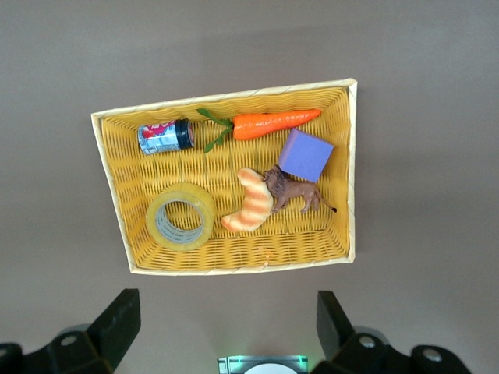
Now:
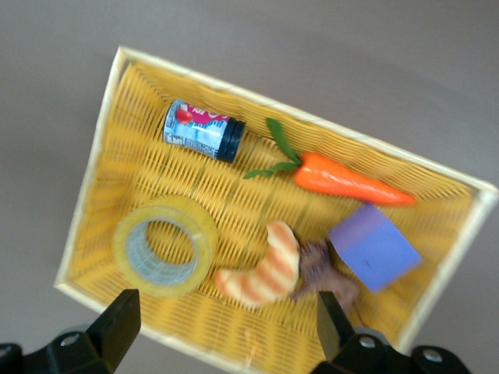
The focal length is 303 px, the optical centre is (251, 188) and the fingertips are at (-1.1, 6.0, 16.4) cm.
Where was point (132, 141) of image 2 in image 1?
[128, 164]
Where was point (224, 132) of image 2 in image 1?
[175, 131]
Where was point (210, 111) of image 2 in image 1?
[162, 122]
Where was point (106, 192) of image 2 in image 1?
[130, 203]
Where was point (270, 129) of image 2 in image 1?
[203, 115]
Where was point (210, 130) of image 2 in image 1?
[167, 134]
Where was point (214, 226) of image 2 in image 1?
[206, 192]
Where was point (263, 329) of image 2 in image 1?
[270, 240]
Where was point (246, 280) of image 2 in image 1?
[241, 215]
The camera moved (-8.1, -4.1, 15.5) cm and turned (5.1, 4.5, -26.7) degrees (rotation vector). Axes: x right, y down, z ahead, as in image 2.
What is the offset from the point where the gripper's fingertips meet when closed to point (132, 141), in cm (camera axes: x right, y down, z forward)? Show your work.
Same point in image 1: (128, 164)
Lens distortion: small
Corrected for the turn = (128, 164) rotated by (-5.1, -4.5, 26.7) degrees = (120, 130)
Parallax in x = 120 − 132 = -12 px
Pixels from centre = 120 − 251 = -131 px
Depth = (focal length × move right − pixels from centre × move ahead) / parallax = (303 × (-8.1) − (-131) × 15.5) / (-12) = (-2454.3 − (-2030.5)) / (-12) = -423.8 / (-12) = 35.3 cm
Right of the camera ≈ -14.0 cm
Down from the camera ≈ -5.4 cm
From the fingertips = (right, down, depth) − fingertips = (-14.0, -5.4, 35.3) − (-1.1, 6.0, 16.4) = (-12.9, -11.4, 18.9) cm
Between the fingers? no
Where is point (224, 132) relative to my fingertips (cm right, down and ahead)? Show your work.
Same point in image 1: (175, 131)
Lens distortion: small
Corrected for the turn = (175, 131) rotated by (-5.1, -4.5, 26.7) degrees = (180, 123)
Parallax in x = 180 − 224 = -44 px
Pixels from centre = 180 − 251 = -71 px
Depth = (focal length × move right − pixels from centre × move ahead) / parallax = (303 × (-8.1) − (-71) × 15.5) / (-44) = (-2454.3 − (-1100.5)) / (-44) = -1353.8 / (-44) = 30.8 cm
Right of the camera = (x − centre x) × depth / focal length = (224 − 251) × 30.8 / 303 = -2.7 cm
Down from the camera = (y − centre y) × depth / focal length = (132 − 188) × 30.8 / 303 = -5.7 cm
From the fingertips = (right, down, depth) − fingertips = (-2.7, -5.7, 30.8) − (-1.1, 6.0, 16.4) = (-1.6, -11.7, 14.4) cm
Between the fingers? no
